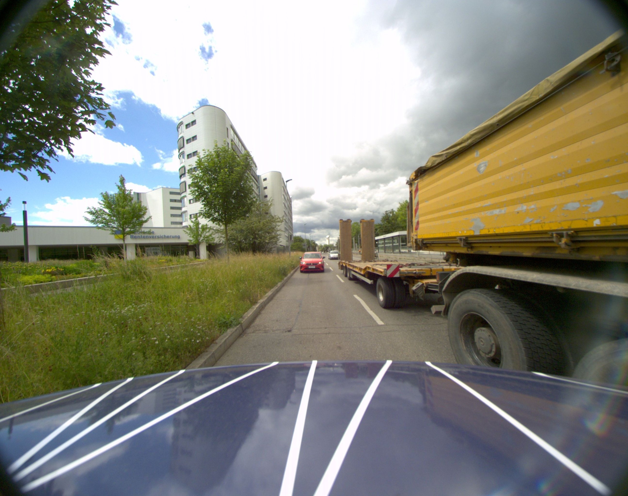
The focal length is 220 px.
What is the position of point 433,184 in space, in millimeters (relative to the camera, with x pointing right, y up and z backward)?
(1533, 854, -2853)

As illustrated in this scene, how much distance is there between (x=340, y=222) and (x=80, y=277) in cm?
1524

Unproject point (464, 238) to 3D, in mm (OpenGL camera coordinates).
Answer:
(1541, 125, -2283)

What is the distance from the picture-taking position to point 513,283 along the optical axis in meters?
2.19

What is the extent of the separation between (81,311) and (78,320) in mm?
1426

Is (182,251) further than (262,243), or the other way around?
(182,251)

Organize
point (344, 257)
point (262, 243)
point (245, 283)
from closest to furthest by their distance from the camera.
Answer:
point (245, 283)
point (344, 257)
point (262, 243)

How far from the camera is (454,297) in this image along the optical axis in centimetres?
267

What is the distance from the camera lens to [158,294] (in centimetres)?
566

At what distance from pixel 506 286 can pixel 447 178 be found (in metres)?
1.30

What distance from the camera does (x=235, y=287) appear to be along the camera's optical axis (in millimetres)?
7013

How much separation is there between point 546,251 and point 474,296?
137 centimetres

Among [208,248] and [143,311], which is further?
[208,248]

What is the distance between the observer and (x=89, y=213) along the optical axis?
48.3 ft

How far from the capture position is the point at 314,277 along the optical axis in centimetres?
1322

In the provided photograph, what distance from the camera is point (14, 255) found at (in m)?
33.1

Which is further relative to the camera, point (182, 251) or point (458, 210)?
point (182, 251)

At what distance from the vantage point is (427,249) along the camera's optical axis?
119 inches

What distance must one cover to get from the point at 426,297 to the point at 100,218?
2005 centimetres

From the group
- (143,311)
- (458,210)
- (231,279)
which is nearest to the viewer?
(458,210)

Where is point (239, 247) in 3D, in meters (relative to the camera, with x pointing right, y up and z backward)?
(-7.18, 0.29, -20.93)

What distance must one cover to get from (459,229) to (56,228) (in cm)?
4432

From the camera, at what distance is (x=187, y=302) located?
5526 mm
